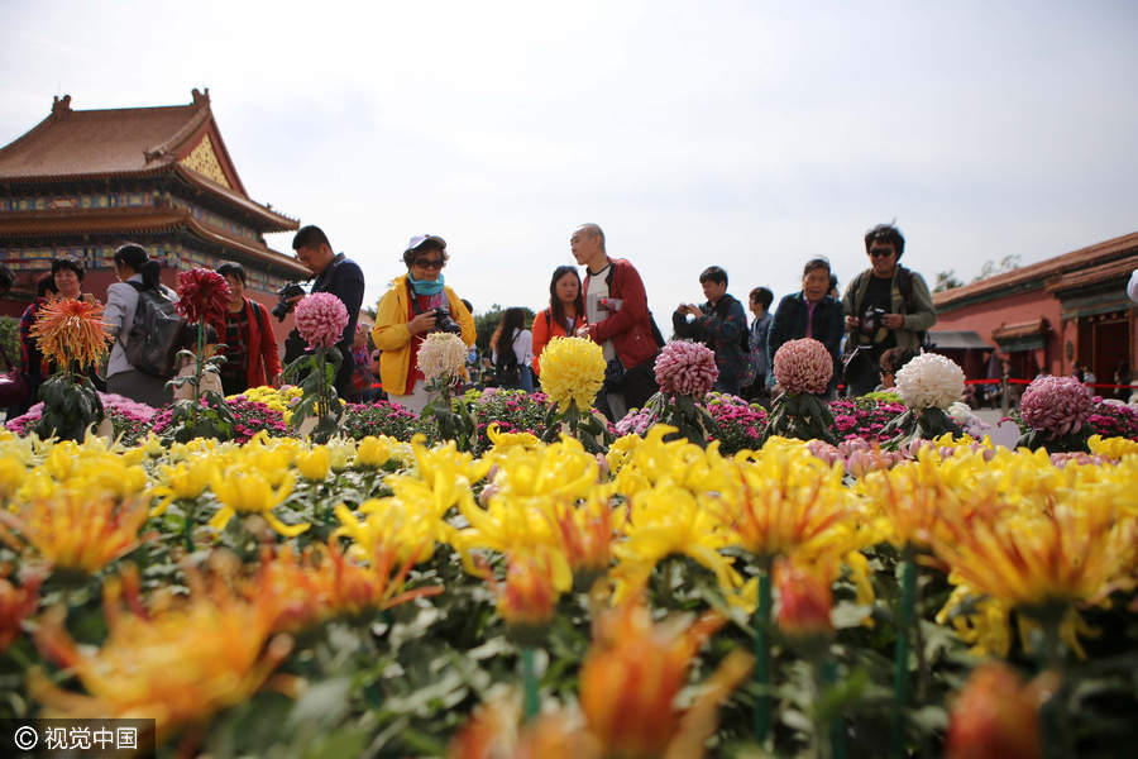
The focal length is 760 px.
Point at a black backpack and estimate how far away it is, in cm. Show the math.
Location: (154, 333)
Edges: (152, 287), (156, 376)
Apparent span = √((156 - 152)² + (376 - 287)²) = 89 px
True span ≈ 47.4 cm
Distance = focal length · true span / apparent span = 760 · 47.4 / 89 = 404.8 cm
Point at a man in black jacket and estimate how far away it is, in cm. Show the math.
Location: (336, 285)
Edges: (318, 227), (345, 400)
Apparent span = √((345 - 318)² + (400 - 227)²) = 175 px
True span ≈ 93.4 cm
Distance = focal length · true span / apparent span = 760 · 93.4 / 175 = 405.6 cm
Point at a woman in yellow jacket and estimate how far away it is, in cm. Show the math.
Location: (416, 320)
Edges: (398, 404), (434, 235)
Apparent span = √((434 - 398)² + (404 - 235)²) = 173 px
True span ≈ 90.8 cm
Distance = focal length · true span / apparent span = 760 · 90.8 / 173 = 398.9 cm
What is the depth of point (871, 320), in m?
4.064
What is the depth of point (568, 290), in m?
4.430
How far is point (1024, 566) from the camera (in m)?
1.140
